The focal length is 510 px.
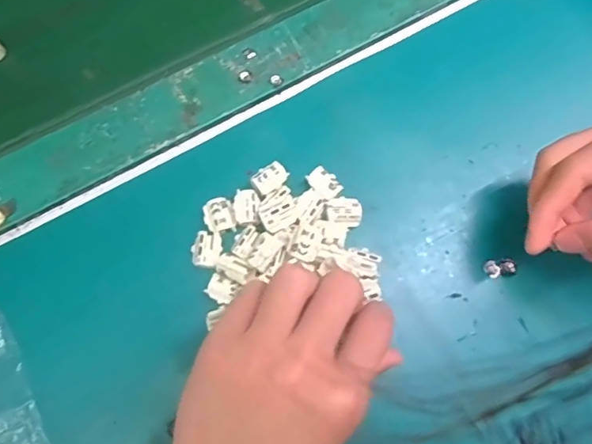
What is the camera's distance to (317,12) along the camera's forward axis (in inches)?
14.89

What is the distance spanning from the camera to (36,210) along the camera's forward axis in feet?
1.06

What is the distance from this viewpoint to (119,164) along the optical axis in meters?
0.34

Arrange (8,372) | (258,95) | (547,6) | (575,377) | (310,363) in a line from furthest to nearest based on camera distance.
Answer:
(547,6) → (258,95) → (575,377) → (8,372) → (310,363)

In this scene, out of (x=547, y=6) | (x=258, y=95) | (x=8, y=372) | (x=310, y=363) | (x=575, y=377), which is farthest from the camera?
(x=547, y=6)

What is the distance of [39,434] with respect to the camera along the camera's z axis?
0.28m

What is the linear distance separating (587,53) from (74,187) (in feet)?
1.28

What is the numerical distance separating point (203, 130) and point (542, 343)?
254mm

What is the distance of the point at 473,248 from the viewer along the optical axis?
0.34m

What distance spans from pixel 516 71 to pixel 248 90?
8.15 inches

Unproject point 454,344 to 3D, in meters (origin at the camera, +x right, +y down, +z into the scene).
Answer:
(0.096, 0.073, 0.325)

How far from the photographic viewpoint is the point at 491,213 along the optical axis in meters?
0.35

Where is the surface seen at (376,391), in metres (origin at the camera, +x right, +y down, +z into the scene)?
(0.045, 0.096, 0.308)

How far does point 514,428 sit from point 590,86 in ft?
0.82

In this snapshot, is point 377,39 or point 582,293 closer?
point 582,293

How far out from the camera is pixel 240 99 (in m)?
0.35

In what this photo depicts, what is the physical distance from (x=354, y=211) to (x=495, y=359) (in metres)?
0.12

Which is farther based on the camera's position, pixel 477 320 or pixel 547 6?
pixel 547 6

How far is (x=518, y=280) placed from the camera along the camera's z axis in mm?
337

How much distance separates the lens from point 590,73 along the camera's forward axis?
0.39m

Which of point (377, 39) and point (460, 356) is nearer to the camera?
point (460, 356)

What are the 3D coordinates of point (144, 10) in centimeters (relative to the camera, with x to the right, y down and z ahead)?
(-13.1, -18.3, 41.9)

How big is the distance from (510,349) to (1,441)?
29.6 cm
